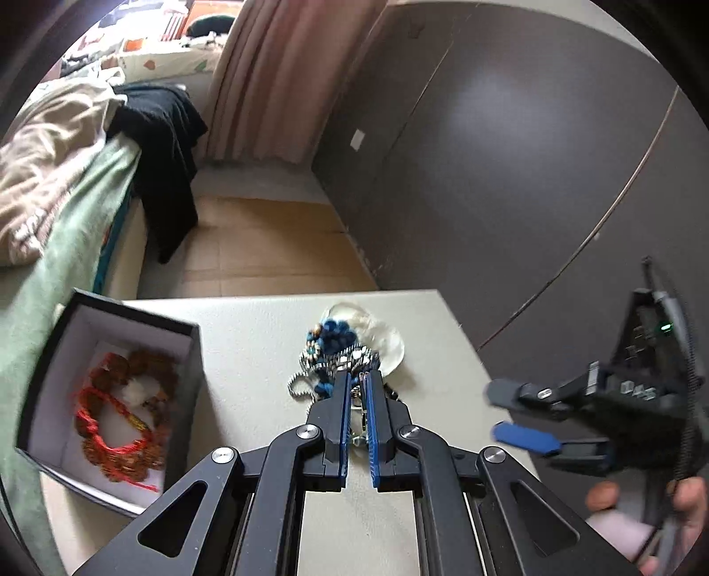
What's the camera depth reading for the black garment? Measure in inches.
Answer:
17.9 inches
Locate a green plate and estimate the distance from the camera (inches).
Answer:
Not found
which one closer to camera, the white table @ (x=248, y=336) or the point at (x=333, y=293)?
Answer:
The white table @ (x=248, y=336)
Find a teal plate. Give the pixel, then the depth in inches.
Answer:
Teal plate not found
